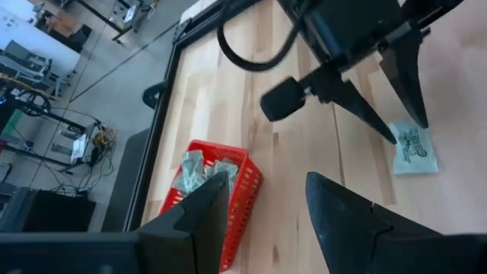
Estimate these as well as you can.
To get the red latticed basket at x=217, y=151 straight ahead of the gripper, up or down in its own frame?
down
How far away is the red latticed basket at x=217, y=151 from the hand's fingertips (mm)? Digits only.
225
